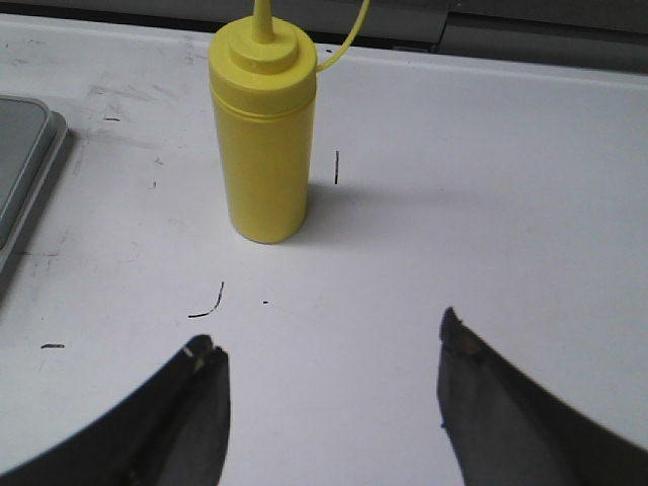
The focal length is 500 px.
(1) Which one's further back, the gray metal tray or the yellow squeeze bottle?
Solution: I think the gray metal tray.
